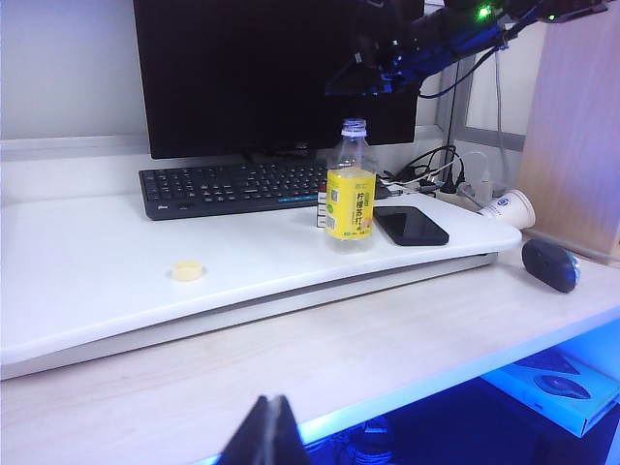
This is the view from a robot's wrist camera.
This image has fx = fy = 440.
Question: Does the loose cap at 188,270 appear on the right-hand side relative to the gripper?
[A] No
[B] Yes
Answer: [A]

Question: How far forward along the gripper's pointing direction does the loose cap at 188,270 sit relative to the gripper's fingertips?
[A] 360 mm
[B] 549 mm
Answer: [A]

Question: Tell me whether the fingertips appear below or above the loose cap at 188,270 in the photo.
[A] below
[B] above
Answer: [A]

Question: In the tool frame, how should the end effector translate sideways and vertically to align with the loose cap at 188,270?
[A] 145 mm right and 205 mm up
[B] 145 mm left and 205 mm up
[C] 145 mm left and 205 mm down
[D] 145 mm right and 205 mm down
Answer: [C]

